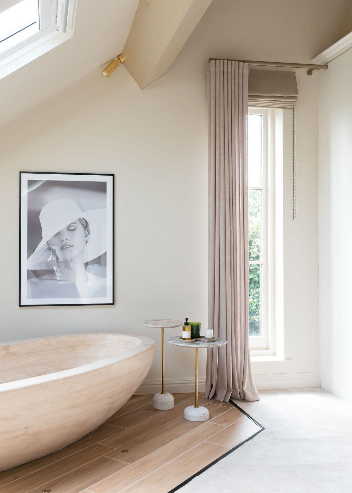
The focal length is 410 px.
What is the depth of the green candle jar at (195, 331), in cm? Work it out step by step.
Edges: (194, 321), (196, 338)
Physical span: about 12.2 cm
Span in the image = sqrt((196 - 194)^2 + (338 - 321)^2) = 17 px
Distance from the camera = focal length * physical span / span in the image = 410 * 12.2 / 17 = 294.2 cm
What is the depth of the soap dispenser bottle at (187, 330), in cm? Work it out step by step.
Edges: (186, 317), (186, 339)
Physical span: about 16.5 cm
Span in the image = 339 - 317 = 22 px
Distance from the camera = focal length * physical span / span in the image = 410 * 16.5 / 22 = 307.5 cm
